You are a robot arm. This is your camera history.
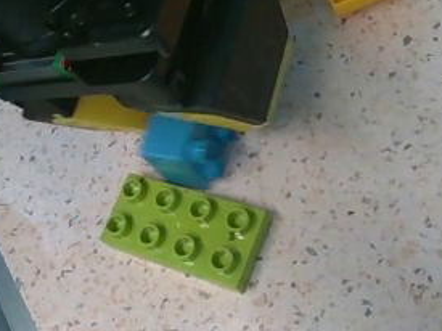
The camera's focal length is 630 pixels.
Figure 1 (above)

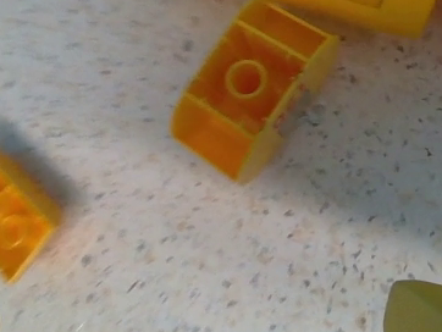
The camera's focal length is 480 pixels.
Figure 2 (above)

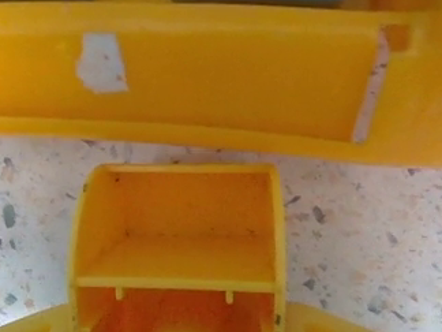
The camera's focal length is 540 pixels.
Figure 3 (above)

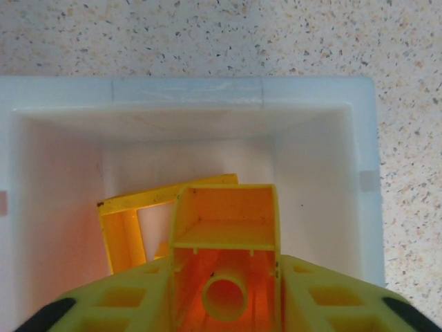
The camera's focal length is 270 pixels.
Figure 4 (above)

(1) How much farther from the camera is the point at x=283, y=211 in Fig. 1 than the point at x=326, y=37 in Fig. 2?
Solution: 8.7 cm.
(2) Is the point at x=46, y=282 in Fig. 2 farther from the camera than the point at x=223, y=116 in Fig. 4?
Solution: Yep.
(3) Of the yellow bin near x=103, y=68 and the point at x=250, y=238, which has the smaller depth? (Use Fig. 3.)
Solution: The yellow bin near x=103, y=68.
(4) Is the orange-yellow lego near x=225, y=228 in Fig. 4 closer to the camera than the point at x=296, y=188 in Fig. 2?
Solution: Yep.
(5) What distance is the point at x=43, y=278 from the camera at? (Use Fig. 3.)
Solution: 12.4 cm.
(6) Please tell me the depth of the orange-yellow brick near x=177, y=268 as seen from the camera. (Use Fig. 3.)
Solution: 8.5 cm.
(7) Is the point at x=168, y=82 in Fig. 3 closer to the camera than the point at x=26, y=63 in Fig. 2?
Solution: Yep.
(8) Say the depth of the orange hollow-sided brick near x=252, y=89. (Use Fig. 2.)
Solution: 16.3 cm.
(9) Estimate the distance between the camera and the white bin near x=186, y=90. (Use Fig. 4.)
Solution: 8.1 cm.
